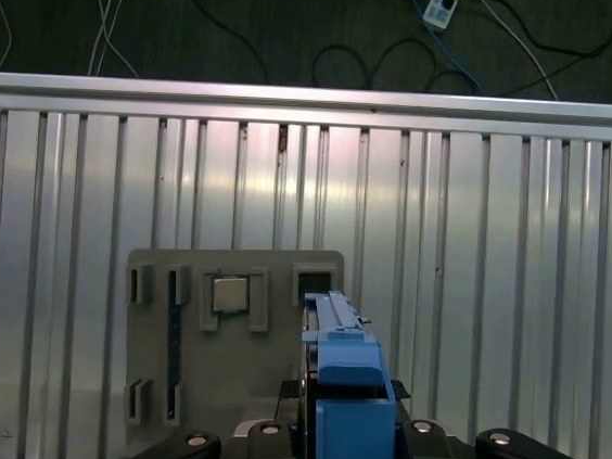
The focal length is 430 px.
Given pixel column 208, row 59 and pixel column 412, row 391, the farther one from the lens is pixel column 208, row 59.
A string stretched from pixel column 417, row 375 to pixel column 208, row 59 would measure 116.4 cm.
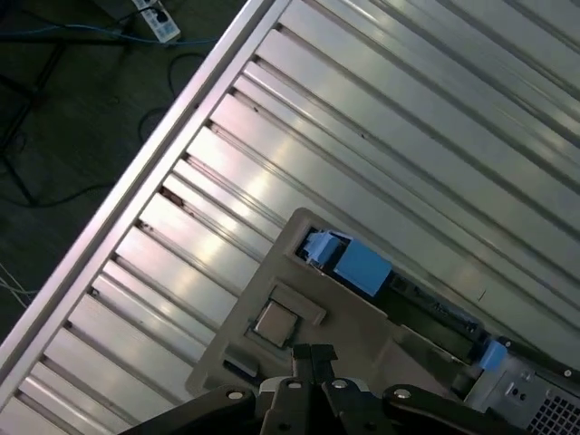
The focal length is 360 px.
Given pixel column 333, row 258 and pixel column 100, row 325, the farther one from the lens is pixel column 100, row 325.
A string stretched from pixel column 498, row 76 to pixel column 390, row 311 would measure 30.0 cm.
